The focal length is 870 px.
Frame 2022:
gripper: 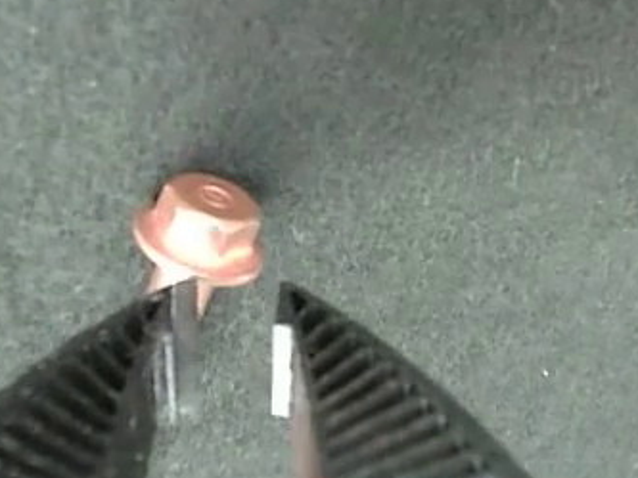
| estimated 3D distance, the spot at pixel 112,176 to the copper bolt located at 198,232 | 0.017 meters |
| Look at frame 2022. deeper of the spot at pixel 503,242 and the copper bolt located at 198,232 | the spot at pixel 503,242 |
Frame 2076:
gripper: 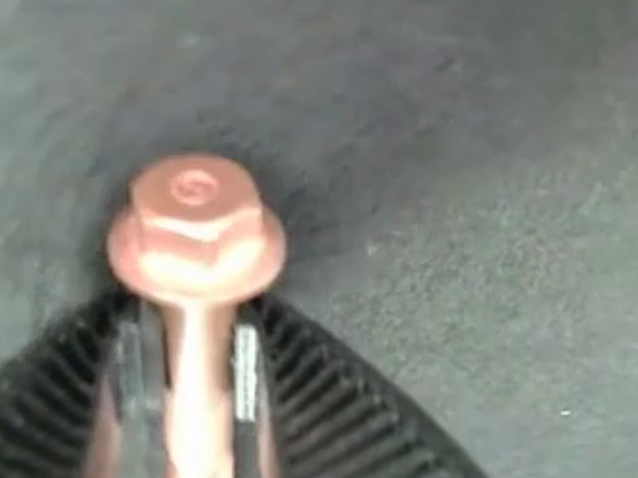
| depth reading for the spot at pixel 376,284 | 0.151 meters |
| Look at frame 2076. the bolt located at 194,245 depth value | 0.111 meters |
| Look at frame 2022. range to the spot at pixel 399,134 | 0.151 meters |
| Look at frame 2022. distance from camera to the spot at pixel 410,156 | 0.155 meters |
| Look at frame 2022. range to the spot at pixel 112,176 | 0.137 meters |
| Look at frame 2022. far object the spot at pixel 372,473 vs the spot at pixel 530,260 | the spot at pixel 530,260 |
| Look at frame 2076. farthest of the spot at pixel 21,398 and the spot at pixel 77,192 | the spot at pixel 77,192 |
